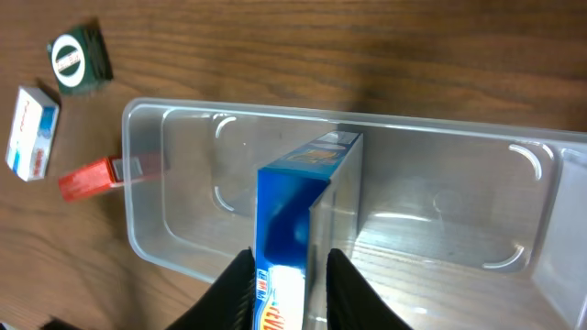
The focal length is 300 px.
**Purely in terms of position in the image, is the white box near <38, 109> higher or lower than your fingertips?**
Higher.

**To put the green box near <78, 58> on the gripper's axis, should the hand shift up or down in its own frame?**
up

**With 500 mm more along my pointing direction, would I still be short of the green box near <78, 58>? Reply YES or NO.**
NO.

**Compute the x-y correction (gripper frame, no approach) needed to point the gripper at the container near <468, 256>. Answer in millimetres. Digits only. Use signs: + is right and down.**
[146, 100]

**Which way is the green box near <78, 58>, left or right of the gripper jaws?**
left

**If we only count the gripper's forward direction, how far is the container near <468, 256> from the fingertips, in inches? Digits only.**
4.7

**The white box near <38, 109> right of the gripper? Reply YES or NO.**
NO.

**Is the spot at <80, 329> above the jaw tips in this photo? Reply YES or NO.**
NO.

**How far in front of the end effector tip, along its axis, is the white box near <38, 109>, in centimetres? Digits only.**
29.9

